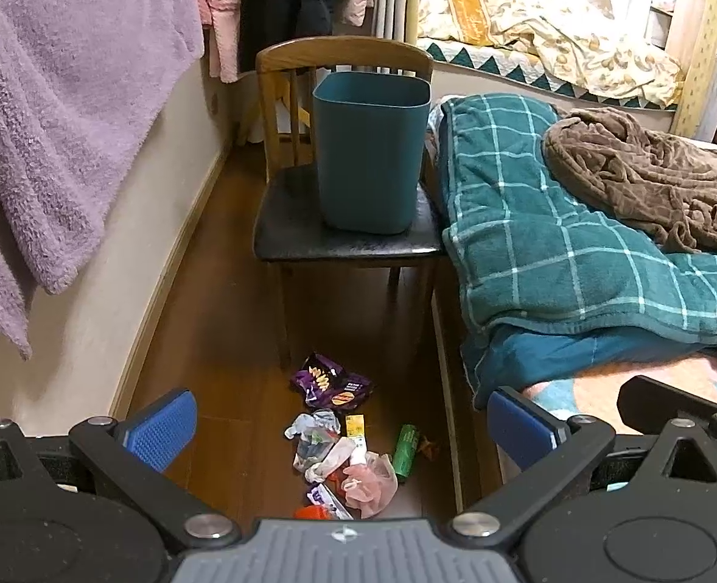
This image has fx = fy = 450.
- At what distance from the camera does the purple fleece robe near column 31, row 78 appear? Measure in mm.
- It's 428 millimeters away.
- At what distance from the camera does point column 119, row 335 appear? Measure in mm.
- It's 1069 millimeters away.
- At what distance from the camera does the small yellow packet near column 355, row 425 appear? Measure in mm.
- It's 1060 millimeters away.
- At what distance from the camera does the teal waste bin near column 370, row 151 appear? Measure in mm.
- It's 800 millimeters away.
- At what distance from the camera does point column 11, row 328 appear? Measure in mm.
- It's 459 millimeters away.
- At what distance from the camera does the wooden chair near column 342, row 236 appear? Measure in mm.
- It's 948 millimeters away.
